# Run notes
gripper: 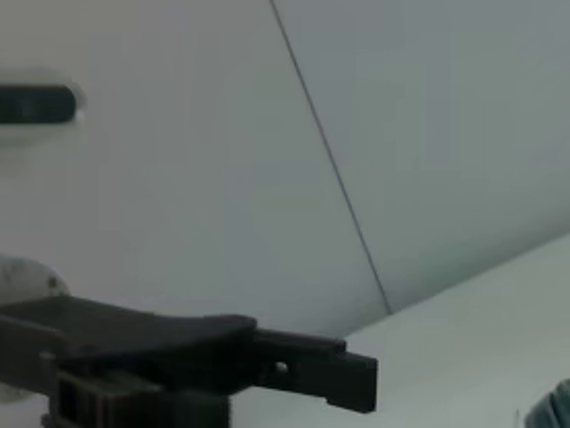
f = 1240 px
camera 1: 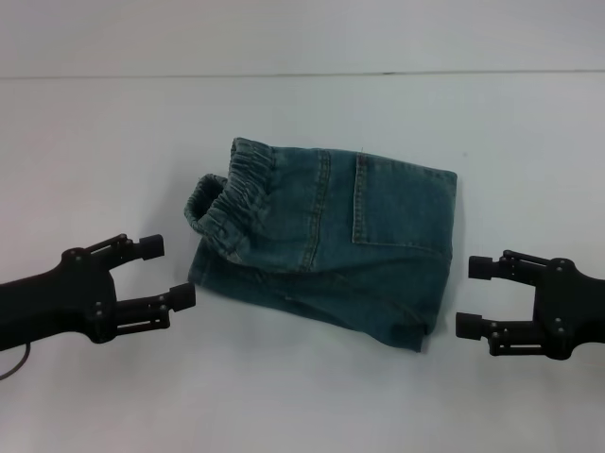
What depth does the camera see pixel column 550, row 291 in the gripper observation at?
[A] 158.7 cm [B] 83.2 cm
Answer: [B]
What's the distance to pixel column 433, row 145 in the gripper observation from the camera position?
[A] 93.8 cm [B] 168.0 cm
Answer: [A]
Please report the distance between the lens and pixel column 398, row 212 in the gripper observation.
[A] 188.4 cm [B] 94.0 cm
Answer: [B]
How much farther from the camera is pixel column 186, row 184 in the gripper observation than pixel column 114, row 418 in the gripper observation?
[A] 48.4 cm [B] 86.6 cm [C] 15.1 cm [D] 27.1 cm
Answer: [A]
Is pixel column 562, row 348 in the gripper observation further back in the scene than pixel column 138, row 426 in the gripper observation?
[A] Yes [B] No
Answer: [A]
